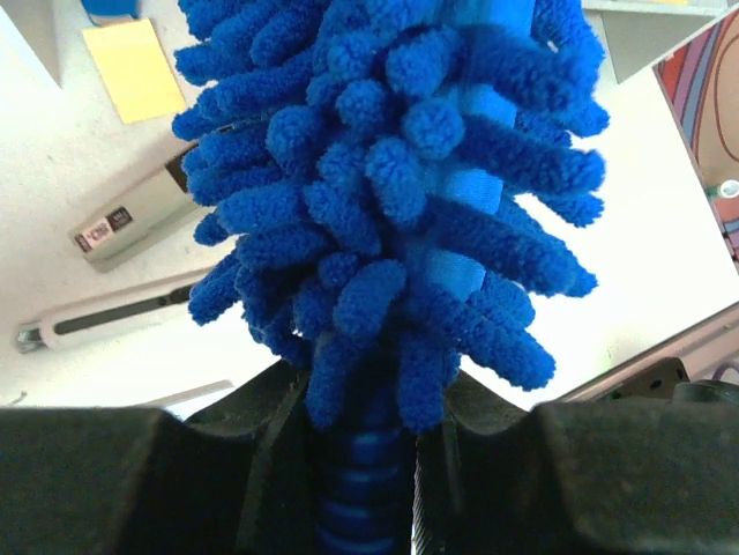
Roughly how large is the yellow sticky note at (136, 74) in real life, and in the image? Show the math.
Physical span ≈ 7.6 cm
Endpoints: (115, 25), (154, 116)
Span in pixels = √((154 − 115)² + (116 − 25)²) = 99 px
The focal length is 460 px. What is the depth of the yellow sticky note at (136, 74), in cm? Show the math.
Distance = focal length × physical span / span in pixels = 460 × 7.6 / 99 = 35.3 cm
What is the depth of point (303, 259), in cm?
8.5
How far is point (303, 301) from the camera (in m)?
0.09
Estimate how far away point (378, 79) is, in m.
0.07
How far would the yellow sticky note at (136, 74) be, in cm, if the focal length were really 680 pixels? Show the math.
Distance = focal length × physical span / span in pixels = 680 × 7.6 / 99 = 52.2 cm
